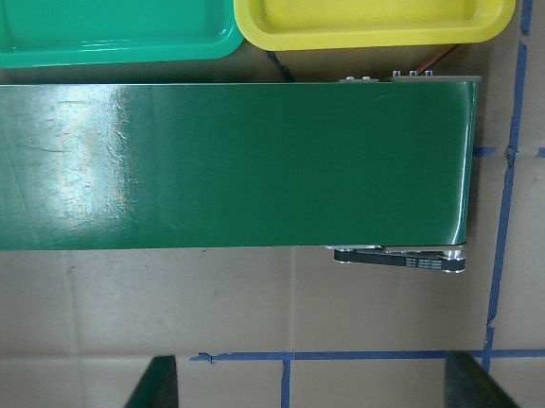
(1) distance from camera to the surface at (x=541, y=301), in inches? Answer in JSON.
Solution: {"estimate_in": 19.7}
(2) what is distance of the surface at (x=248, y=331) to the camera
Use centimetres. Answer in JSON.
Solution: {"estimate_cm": 50.5}
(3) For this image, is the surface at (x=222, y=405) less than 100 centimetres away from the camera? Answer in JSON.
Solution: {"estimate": true}
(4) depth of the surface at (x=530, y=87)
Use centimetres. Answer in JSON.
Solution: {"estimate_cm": 44.5}
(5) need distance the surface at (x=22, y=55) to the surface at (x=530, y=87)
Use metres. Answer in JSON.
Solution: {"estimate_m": 0.500}
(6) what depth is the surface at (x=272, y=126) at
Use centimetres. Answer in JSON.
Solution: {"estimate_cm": 38.3}
